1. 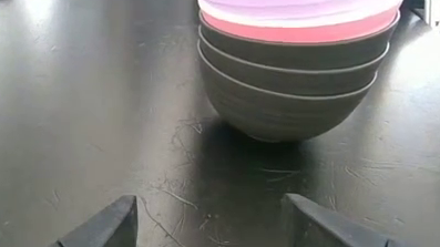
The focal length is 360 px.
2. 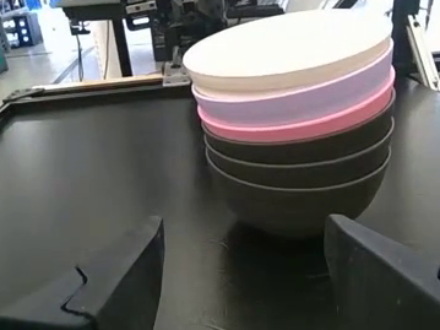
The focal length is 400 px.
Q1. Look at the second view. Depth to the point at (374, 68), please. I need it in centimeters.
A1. 25.4 cm.

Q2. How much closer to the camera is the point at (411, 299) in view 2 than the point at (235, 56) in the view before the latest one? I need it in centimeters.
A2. 19.5 cm.

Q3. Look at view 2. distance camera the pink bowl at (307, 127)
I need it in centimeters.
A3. 25.1 cm.

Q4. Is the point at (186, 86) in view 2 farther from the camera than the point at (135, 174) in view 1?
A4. Yep.

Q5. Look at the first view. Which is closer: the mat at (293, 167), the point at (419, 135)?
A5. The mat at (293, 167).

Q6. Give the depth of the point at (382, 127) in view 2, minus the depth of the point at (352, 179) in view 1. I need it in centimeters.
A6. -4.5 cm.

